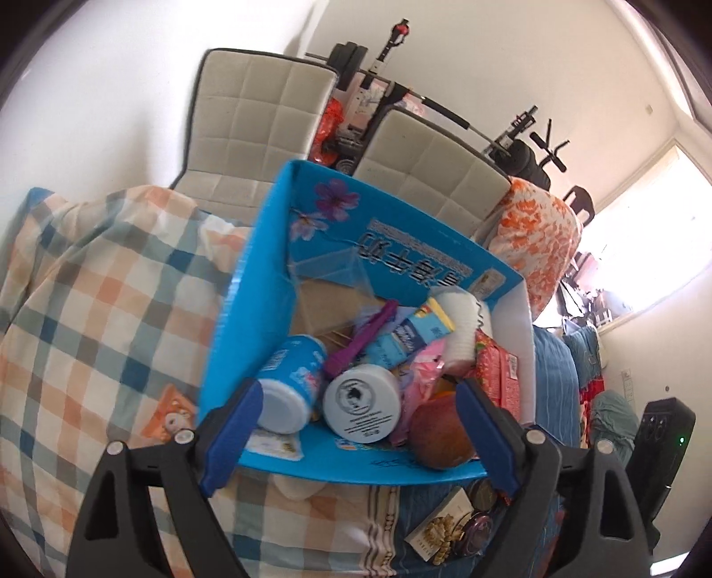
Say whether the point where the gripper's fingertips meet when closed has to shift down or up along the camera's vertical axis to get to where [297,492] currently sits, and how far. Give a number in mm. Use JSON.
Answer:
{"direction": "down", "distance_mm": 168}

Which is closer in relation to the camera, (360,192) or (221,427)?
(221,427)

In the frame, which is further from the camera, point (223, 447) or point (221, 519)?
point (221, 519)

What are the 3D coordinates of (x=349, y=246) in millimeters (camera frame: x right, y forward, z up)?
(-3, 344, 69)

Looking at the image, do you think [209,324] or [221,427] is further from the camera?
[209,324]

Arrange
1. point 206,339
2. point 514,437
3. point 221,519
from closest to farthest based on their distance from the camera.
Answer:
1. point 514,437
2. point 221,519
3. point 206,339

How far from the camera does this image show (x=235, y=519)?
7.72 inches

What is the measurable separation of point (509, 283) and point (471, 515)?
1.195 feet

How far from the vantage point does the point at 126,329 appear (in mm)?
231

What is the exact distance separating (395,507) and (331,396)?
178 millimetres

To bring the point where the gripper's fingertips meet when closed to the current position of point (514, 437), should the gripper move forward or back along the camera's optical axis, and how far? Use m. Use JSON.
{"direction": "back", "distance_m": 0.064}

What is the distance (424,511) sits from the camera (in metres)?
0.275

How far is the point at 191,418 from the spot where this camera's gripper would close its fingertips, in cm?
21.1

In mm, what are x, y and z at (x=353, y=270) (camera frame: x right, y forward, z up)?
(3, 367, 41)

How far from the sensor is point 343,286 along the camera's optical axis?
0.376 metres

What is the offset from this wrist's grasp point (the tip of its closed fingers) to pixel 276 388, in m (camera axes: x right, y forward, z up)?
(-0.058, 0.067, -0.032)

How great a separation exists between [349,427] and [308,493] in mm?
98

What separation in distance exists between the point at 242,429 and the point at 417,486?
12.02 inches

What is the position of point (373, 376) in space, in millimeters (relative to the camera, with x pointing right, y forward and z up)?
(19, 232, -65)

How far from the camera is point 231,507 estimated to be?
0.201 meters

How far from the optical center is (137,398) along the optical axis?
21.0 cm

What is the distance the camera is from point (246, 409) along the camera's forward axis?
9.0 centimetres

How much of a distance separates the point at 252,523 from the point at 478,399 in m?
0.269

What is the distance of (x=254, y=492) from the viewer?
0.219 meters

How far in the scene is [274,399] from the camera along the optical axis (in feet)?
0.651

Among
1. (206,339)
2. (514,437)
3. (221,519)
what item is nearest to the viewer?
(514,437)

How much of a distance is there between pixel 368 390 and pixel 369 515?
173 millimetres
